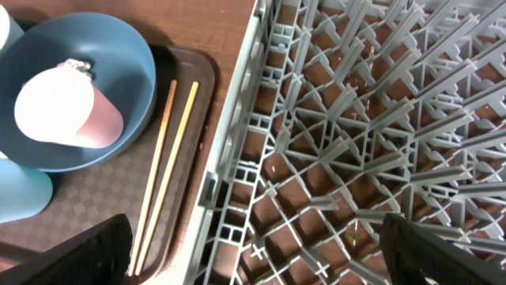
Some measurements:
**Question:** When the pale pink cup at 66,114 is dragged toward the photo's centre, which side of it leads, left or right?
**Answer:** Right

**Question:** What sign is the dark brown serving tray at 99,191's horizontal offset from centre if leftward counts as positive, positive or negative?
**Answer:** Positive

